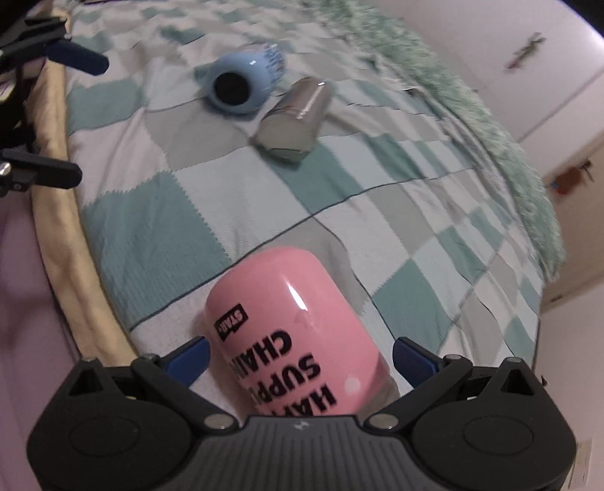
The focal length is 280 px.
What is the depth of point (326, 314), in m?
0.14
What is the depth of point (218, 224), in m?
0.22
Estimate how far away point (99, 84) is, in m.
0.21
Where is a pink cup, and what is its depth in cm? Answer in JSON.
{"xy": [287, 329], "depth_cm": 13.4}
